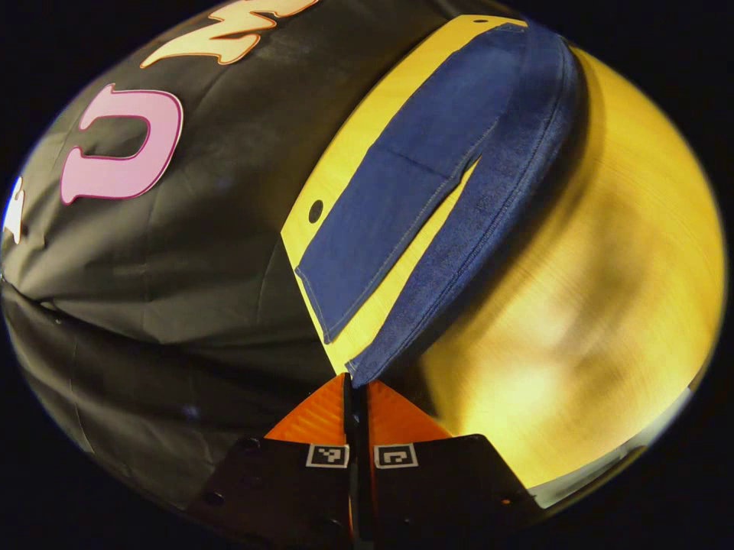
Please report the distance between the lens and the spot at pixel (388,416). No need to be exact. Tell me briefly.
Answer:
Roughly 9 cm from the viewpoint.
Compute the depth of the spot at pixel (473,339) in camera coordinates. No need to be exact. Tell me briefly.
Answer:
The camera is 13 cm from the spot at pixel (473,339).
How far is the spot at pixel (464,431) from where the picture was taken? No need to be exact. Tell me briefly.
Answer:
Maybe 12 cm.
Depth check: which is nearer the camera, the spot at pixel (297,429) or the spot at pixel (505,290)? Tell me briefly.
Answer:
Going with the spot at pixel (297,429).
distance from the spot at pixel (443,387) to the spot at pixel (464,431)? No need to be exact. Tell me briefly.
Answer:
4 cm
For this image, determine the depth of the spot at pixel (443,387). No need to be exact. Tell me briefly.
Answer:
I'd estimate 14 cm.
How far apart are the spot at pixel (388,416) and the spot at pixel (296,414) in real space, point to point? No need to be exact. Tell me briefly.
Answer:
About 4 cm, straight-line.
